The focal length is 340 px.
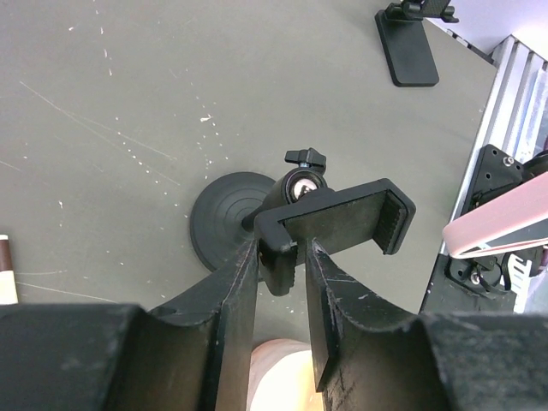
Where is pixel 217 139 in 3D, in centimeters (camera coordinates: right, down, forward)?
(-6.5, -7.1, 35.8)

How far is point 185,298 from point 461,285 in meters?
0.396

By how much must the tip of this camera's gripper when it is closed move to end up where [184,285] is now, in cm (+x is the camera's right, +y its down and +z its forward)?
(-8.9, 5.6, 16.6)

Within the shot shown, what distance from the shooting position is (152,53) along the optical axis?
36.2 cm

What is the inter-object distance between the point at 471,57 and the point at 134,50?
1.534ft

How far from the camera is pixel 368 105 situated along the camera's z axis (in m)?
0.422

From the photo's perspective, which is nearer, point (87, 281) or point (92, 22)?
point (87, 281)

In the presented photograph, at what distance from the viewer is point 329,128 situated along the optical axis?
1.305 ft

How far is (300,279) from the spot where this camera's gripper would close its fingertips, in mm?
206

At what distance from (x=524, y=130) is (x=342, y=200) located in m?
0.482

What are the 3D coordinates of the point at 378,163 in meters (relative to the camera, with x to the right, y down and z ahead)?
(0.122, -0.051, 0.405)

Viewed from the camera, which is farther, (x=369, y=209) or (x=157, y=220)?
(x=157, y=220)

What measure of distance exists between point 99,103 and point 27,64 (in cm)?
7.5

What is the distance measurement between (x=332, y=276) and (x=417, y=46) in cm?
46.9

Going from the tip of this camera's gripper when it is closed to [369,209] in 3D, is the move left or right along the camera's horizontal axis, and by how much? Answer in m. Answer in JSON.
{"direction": "right", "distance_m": 0.043}

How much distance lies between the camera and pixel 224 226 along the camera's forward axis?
12.70 inches

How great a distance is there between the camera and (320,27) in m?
0.432

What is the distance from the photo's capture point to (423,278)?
15.12 inches

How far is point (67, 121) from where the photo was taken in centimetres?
32.2

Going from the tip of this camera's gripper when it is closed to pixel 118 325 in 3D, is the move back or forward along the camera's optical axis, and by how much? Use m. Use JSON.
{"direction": "back", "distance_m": 0.116}

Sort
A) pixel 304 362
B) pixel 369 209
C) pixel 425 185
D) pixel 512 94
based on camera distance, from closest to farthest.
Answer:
pixel 369 209
pixel 304 362
pixel 425 185
pixel 512 94

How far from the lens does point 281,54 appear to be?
1.330ft

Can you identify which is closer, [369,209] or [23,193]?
[369,209]

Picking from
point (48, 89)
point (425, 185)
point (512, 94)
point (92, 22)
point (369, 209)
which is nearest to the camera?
point (369, 209)

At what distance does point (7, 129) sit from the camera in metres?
0.306

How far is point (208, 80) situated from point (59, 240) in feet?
0.725

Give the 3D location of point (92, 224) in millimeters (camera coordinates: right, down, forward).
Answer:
(-171, 17, 306)
